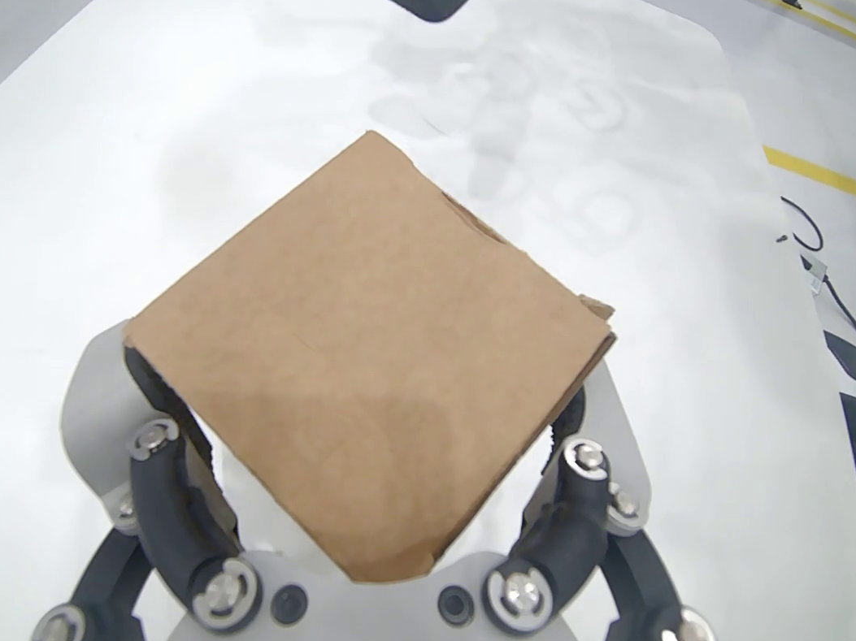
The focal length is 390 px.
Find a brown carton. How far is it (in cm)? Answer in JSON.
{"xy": [371, 349], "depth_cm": 8.4}
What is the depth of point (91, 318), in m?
0.185
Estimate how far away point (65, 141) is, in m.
0.229
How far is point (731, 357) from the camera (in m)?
0.229
